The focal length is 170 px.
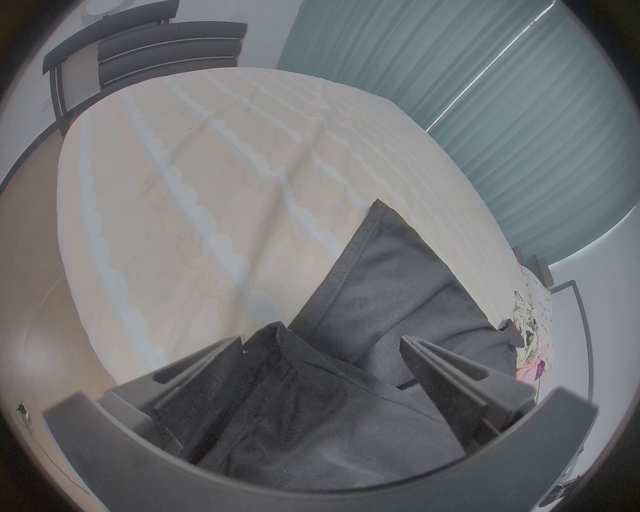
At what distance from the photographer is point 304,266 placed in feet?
0.440

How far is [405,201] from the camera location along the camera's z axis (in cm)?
24.6

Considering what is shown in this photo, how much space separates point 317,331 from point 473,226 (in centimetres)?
57.0

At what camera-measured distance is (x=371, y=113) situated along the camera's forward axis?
0.425 m

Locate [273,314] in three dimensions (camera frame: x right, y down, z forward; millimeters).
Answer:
(-30, 39, 110)

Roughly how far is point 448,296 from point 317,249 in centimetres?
18.0

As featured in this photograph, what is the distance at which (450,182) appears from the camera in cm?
47.1

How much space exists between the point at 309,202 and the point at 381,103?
87.7cm

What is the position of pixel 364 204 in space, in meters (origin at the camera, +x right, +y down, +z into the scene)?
(0.054, -0.062, 0.197)

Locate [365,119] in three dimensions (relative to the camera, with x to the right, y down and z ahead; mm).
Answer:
(119, -345, 359)

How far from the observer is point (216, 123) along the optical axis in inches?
6.08

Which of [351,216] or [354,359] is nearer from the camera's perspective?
[354,359]

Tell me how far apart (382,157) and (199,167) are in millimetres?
290

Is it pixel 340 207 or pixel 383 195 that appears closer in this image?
pixel 340 207

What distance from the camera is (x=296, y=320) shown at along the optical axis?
0.110 meters

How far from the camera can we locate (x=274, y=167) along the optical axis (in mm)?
160

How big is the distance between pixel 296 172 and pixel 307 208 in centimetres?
4.8

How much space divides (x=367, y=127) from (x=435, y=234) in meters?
0.285

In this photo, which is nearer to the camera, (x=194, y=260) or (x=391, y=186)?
(x=194, y=260)

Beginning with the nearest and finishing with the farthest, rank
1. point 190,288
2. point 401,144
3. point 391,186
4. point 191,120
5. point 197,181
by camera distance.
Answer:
1. point 190,288
2. point 197,181
3. point 191,120
4. point 391,186
5. point 401,144

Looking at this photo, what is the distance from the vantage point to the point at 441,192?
36.3cm

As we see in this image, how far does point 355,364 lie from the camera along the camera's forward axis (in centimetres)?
10.7

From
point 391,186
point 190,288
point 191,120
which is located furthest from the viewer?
point 391,186
